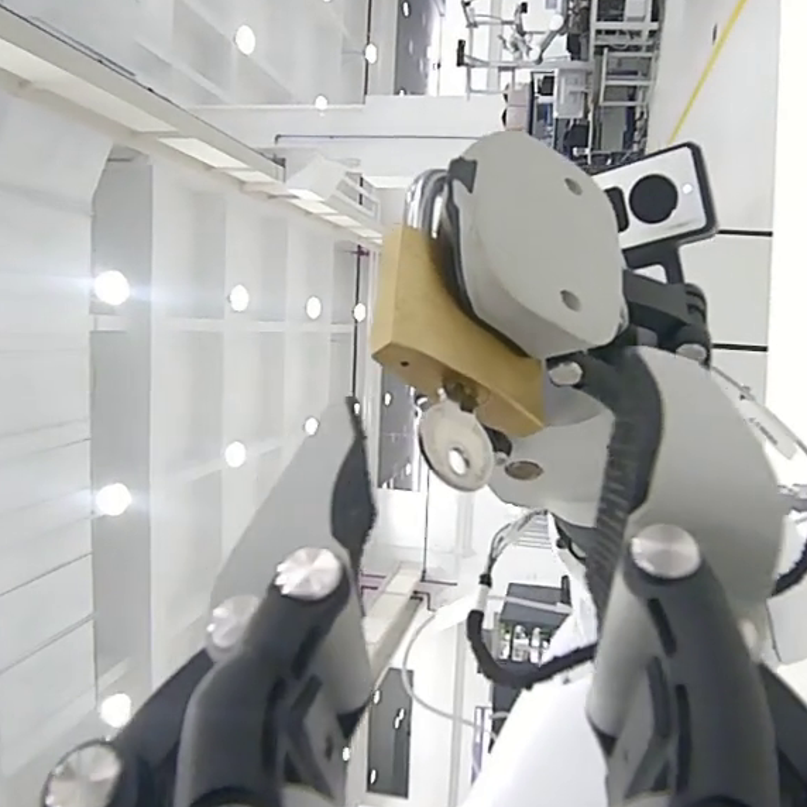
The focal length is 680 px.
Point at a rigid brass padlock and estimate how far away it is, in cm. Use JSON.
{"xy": [440, 323], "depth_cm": 16.4}
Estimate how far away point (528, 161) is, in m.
0.183
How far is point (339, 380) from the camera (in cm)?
754.6
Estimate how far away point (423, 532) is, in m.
7.011
